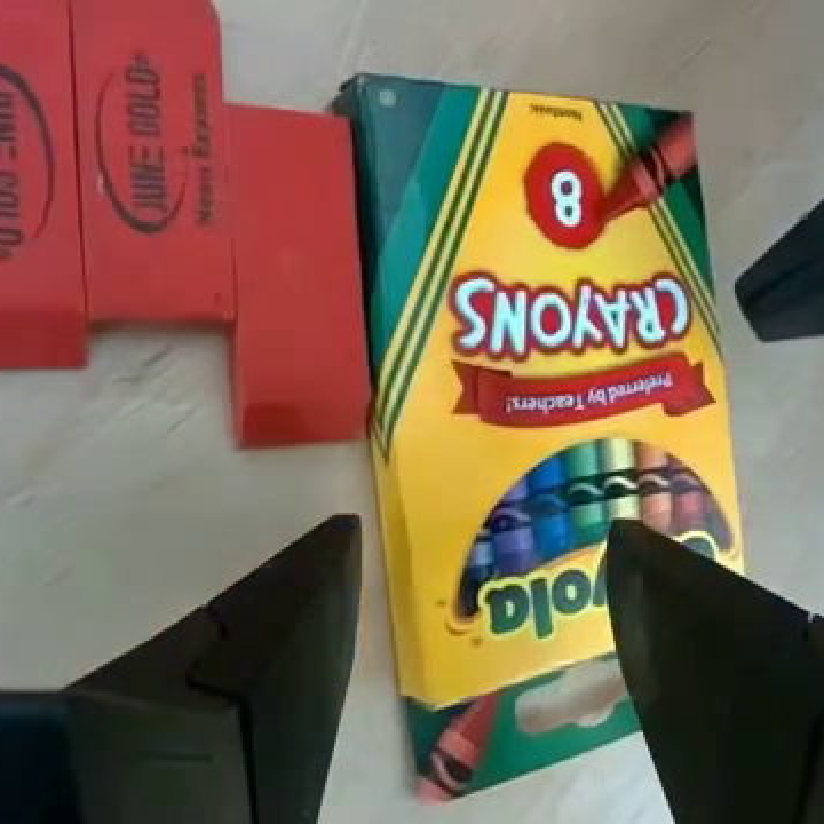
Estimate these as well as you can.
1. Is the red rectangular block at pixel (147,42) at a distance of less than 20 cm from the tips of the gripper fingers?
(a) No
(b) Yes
(b)
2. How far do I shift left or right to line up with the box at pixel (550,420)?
Right 1.2 cm.
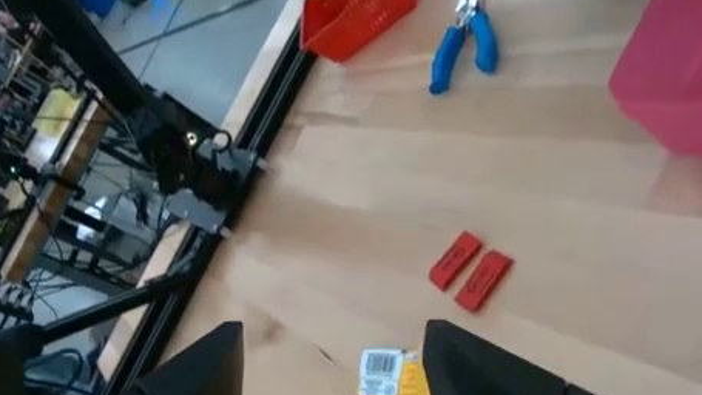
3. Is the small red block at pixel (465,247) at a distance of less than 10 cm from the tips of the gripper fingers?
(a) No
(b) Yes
(a)
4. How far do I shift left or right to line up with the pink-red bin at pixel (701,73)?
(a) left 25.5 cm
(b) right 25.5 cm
(b)
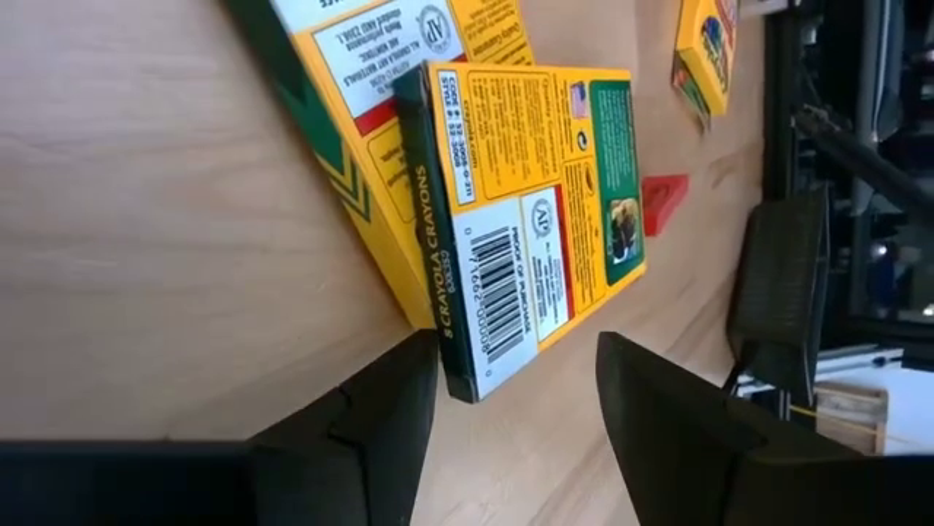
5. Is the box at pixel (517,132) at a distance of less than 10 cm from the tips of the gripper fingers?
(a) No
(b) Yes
(b)
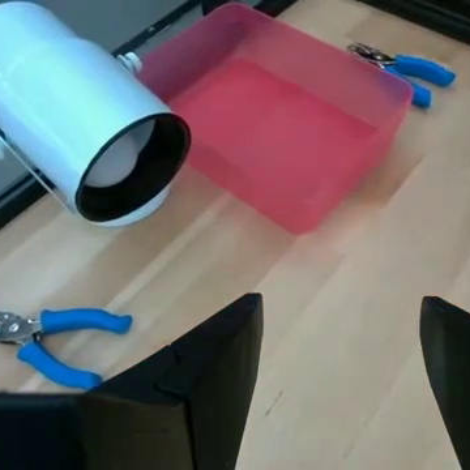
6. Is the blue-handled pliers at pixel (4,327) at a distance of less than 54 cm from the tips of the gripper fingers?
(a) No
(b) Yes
(b)
